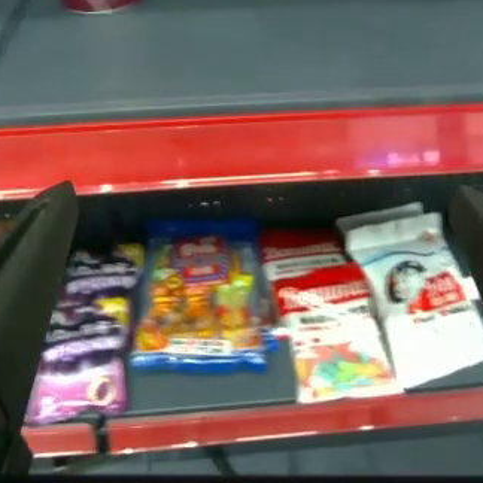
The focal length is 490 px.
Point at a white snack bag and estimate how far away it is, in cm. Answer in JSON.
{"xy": [434, 328], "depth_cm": 62.0}
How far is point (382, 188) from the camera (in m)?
0.75
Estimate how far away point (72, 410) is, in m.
0.57
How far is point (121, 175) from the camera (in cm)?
28.1
